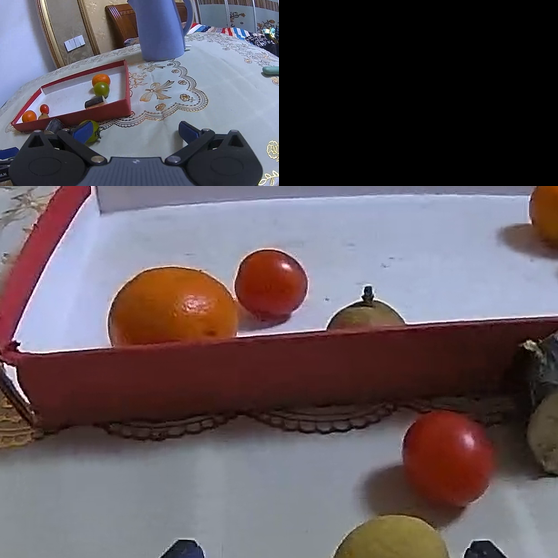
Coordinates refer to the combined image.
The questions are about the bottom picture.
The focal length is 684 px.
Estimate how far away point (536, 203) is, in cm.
32.5
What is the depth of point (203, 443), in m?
0.209
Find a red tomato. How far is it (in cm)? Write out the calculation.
Pixel: (448, 458)
Endpoints: (449, 410), (449, 510)
Span in the image = 510 − 410 = 100 px
Physical span ≈ 2.8 cm
Depth = focal length × physical span / span in the image = 684 × 2.8 / 100 = 19.2 cm
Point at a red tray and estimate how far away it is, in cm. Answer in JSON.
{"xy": [342, 370], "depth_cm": 21.2}
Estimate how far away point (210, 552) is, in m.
0.175
